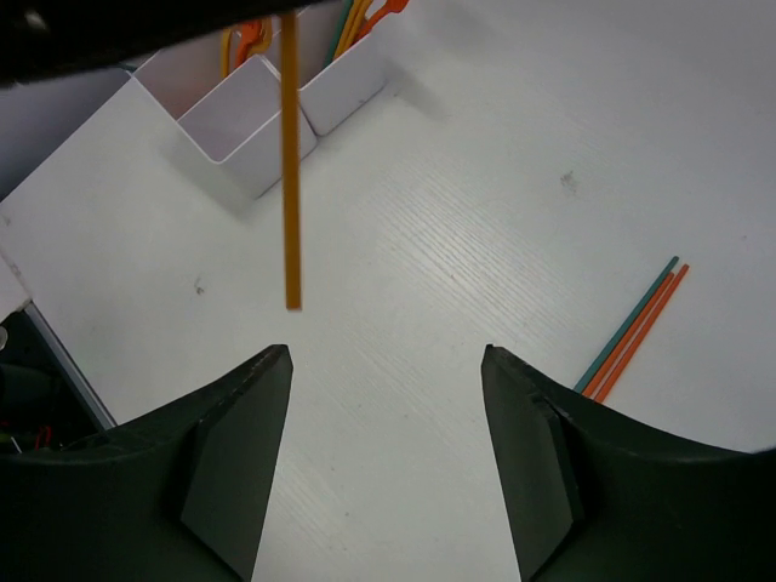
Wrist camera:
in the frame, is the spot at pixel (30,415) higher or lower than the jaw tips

The spot at pixel (30,415) is lower in the frame.

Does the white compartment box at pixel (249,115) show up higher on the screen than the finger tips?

Yes.

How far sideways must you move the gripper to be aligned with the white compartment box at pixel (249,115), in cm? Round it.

Something like 13 cm left.

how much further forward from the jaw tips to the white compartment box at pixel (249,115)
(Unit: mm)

338 mm along the approach axis.

